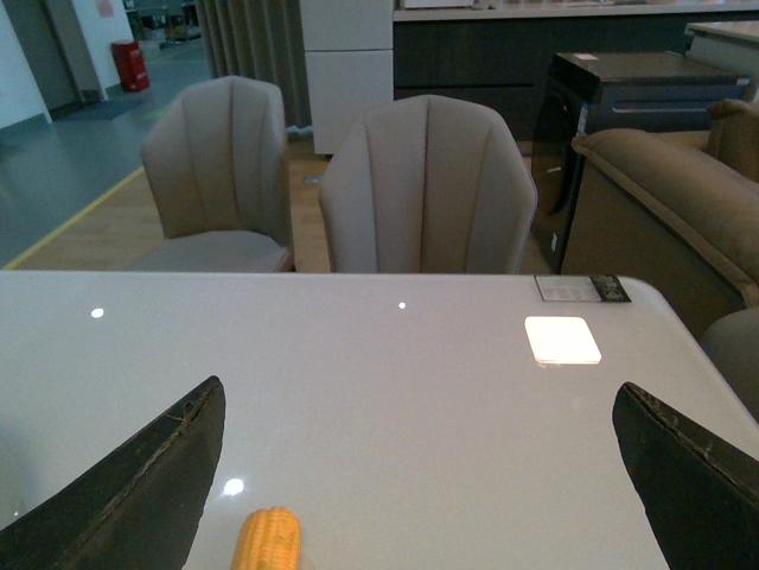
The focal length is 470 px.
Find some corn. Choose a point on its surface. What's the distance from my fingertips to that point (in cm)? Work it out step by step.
Where the fingertips would meet: at (416, 396), depth ≈ 10.0 cm
Corn: at (266, 540), depth ≈ 35.7 cm
Forward = object depth - fingertip depth = 35.7 - 10.0 = 25.7 cm
Right of the fingertips ≈ -9.4 cm
Down from the fingertips ≈ 16.8 cm
Total distance = √(forward² + right² + down²) = √(25.7² + (-9.4)² + 16.8²) = 32.1 cm
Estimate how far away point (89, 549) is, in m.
0.060
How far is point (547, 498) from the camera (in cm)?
45.7
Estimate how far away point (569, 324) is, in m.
0.689
